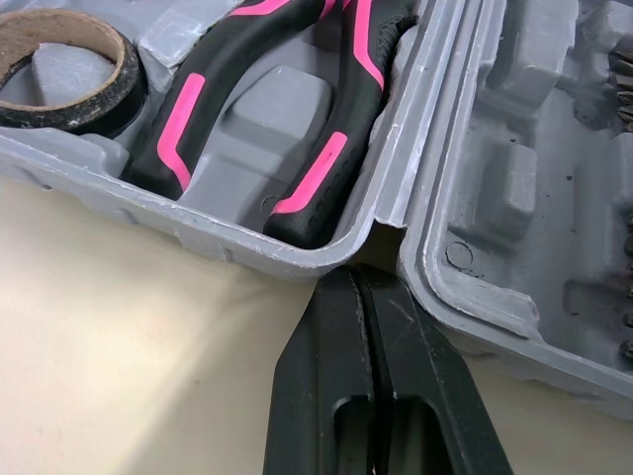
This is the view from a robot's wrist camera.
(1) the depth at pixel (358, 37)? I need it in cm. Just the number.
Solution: 11.2
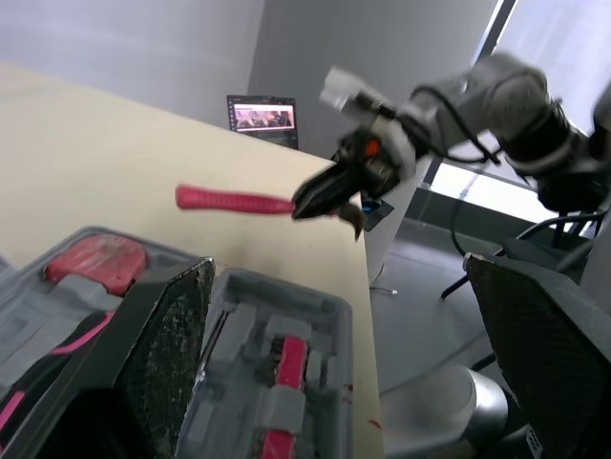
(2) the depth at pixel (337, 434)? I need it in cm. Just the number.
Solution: 21.6
